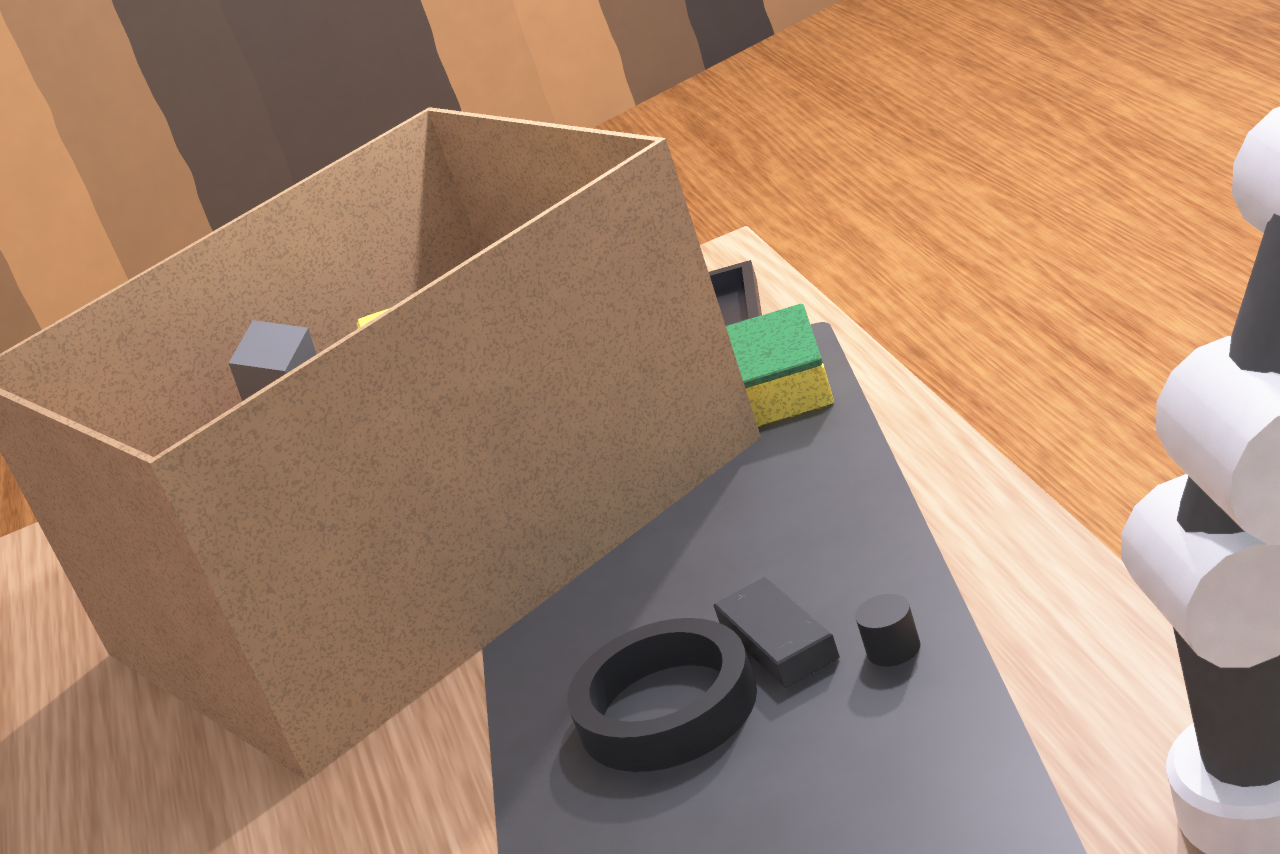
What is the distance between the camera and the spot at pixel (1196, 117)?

~3.25 m

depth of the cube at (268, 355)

~1.28 m

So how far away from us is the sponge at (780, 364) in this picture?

~1.32 m

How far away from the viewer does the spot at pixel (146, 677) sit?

~1.29 m

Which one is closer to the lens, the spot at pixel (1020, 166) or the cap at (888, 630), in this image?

the cap at (888, 630)

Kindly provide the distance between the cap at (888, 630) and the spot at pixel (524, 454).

~0.26 m

